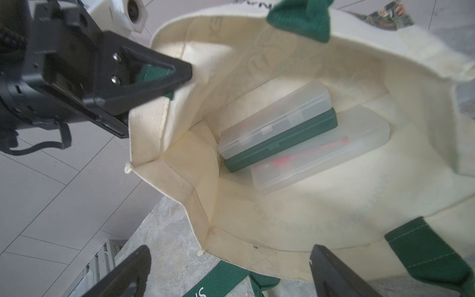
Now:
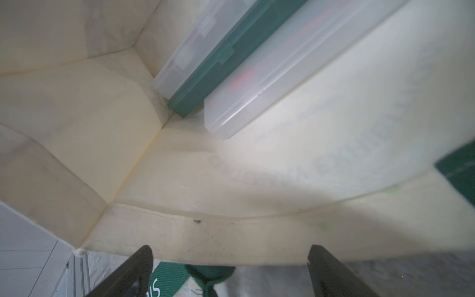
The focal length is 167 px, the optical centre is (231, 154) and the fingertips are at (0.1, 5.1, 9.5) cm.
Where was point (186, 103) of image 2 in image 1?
[238, 165]
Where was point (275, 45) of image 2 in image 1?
[304, 151]
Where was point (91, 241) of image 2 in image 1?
[207, 247]
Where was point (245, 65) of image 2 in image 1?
[282, 154]
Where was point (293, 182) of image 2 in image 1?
[313, 233]
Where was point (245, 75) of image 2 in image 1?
[283, 161]
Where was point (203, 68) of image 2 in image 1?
[256, 149]
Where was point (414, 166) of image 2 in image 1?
[375, 235]
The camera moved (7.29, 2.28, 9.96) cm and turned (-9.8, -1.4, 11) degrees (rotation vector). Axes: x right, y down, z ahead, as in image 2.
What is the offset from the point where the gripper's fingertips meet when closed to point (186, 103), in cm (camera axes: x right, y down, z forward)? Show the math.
Match in image 1: (238, 165)
Lens distortion: small
With the camera's turn undone = (238, 165) rotated by (9.8, 1.4, -11) degrees = (241, 135)
Parallax in x = 241 - 186 = 55 px
Pixels from centre = 241 - 231 = 10 px
Depth = (focal length × move right - pixels from centre × move ahead) / parallax = (167 × 7.29 - 10 × 9.96) / 55 = (1217.43 - 99.6) / 55 = 1117.83 / 55 = 20.3 cm
Right of the camera ≈ -5.5 cm
Down from the camera ≈ -5.8 cm
Offset = (right, down, depth) - fingertips = (-5.5, -5.8, 20.3) - (0.1, 5.1, 9.5) = (-5.6, -10.9, 10.8) cm
Between the fingers? no
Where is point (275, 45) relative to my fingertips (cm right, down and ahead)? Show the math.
Match in image 1: (304, 151)
Lens distortion: small, but non-square pixels can throw off triangulation
Depth ≈ 15.2 cm
Right of the camera ≈ 4.0 cm
Down from the camera ≈ -9.2 cm
Offset = (right, down, depth) - fingertips = (4.0, -9.2, 15.2) - (0.1, 5.1, 9.5) = (3.9, -14.3, 5.7) cm
Between the fingers? no
